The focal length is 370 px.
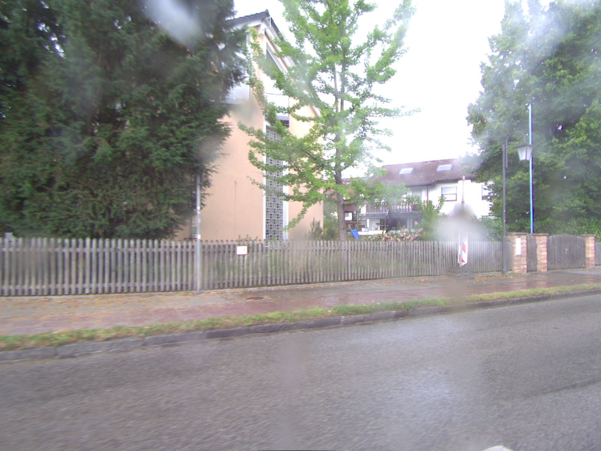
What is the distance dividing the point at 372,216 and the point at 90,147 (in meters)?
36.0

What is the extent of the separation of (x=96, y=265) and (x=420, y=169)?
121 ft

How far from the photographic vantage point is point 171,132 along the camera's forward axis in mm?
6797

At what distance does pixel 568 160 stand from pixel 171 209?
16.4 meters

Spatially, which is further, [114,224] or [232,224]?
[232,224]

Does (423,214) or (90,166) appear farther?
(423,214)

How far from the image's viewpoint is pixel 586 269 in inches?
573

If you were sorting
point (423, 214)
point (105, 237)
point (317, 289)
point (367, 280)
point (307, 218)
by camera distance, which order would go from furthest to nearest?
1. point (307, 218)
2. point (423, 214)
3. point (367, 280)
4. point (317, 289)
5. point (105, 237)

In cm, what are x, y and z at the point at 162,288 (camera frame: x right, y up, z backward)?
(-274, -121, -733)

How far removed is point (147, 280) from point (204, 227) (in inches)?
285

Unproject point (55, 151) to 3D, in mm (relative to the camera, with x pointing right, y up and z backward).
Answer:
(-4290, 1241, -6451)

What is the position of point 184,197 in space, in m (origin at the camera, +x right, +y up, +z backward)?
(-2.56, 0.59, -8.17)

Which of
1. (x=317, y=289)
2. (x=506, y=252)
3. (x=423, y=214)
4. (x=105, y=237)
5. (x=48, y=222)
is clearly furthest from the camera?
(x=423, y=214)

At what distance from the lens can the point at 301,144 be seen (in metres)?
9.71

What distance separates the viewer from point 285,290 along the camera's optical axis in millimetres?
8363

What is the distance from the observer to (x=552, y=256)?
49.5 ft

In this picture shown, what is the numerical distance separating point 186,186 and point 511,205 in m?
15.9

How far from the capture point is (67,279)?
679 cm

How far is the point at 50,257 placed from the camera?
24.9 ft

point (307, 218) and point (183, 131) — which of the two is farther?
point (307, 218)

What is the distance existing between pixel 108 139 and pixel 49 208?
162 centimetres

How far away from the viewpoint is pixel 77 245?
6799 mm

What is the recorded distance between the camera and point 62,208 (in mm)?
6847
